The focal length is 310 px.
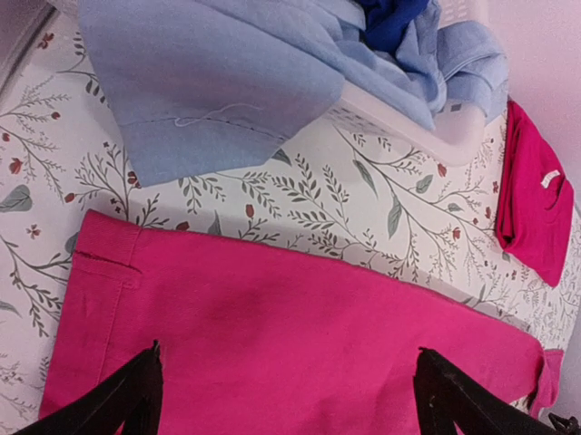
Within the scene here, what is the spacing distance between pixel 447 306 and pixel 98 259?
31.8 centimetres

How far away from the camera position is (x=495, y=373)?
0.35 m

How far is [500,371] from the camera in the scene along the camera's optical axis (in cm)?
35.8

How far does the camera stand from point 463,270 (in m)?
0.32

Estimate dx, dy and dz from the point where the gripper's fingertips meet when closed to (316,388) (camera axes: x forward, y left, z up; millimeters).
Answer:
(141, -24, -97)

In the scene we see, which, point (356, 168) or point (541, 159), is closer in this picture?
point (356, 168)

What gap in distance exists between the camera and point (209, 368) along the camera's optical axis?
19.9 cm

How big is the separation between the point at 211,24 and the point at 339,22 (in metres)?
0.14

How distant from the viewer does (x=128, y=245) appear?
0.18 metres

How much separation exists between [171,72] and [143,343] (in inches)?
6.72

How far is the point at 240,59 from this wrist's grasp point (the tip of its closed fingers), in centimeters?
11.8

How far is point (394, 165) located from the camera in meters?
0.28

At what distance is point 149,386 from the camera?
0.08 m

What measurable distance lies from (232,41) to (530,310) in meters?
0.58

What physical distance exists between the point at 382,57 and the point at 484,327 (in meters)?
0.34

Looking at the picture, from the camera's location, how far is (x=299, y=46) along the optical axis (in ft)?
0.41

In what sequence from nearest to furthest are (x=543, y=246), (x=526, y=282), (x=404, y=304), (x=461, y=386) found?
(x=461, y=386), (x=404, y=304), (x=543, y=246), (x=526, y=282)

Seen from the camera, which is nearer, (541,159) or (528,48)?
(528,48)

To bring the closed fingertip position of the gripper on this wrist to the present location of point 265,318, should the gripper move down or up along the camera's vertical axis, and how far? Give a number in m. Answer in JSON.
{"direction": "down", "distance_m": 0.023}

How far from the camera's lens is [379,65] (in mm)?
159

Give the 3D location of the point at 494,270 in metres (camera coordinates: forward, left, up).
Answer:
(0.345, -0.275, -0.076)

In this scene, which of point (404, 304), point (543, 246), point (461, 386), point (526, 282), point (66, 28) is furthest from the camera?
point (526, 282)

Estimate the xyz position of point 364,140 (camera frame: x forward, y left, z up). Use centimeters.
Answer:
(26.3, -6.8, 6.5)

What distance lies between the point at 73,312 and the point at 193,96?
161mm

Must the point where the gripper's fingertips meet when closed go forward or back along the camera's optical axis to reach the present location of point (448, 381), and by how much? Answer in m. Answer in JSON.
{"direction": "back", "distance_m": 0.024}

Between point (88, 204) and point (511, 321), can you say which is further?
point (511, 321)

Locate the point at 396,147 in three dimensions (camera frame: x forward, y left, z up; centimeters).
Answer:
(27.8, -10.3, 6.3)
